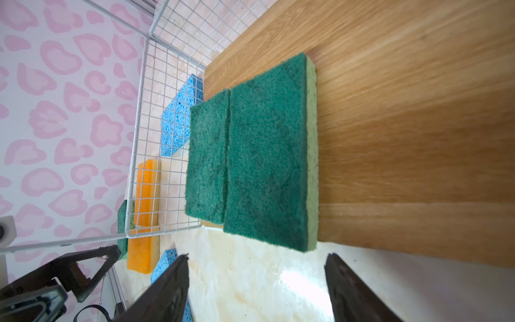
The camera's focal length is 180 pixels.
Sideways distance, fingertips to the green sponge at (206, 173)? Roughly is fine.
46 millimeters to the left.
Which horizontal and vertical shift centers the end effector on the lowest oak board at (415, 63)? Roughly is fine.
81 millimeters to the right / 88 millimeters up.
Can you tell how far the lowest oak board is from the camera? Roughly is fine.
89 millimeters.
